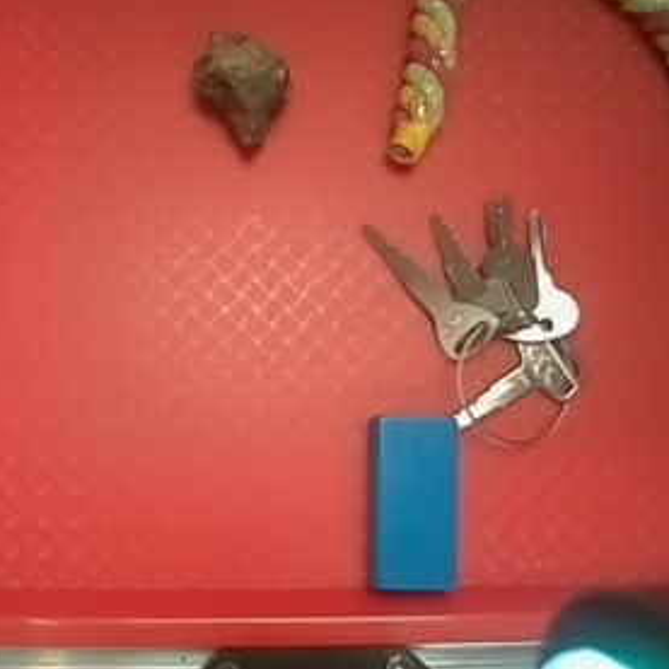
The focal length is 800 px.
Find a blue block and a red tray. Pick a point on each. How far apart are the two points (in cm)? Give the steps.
Blue block: pixel (414, 501), depth ≈ 28.1 cm
Red tray: pixel (1, 322), depth ≈ 29.8 cm
Offset across the image ≈ 16.5 cm
Depth offset = 29.8 − 28.1 = 1.7 cm
Straight-line distance = √(offset across the image² + depth offset²) = √(16.5² + 1.7²) = 16.6 cm
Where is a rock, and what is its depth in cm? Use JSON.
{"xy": [242, 88], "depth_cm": 27.5}
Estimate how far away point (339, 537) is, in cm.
29.4
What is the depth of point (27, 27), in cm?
30.6
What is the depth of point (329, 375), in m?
0.296
